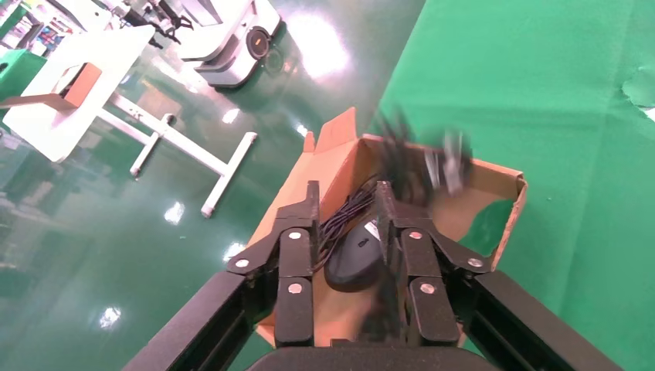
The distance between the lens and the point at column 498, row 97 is 0.38 meters.
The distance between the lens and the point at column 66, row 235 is 2.40 meters.
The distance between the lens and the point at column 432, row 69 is 0.45 meters.
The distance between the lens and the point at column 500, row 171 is 0.30 meters.
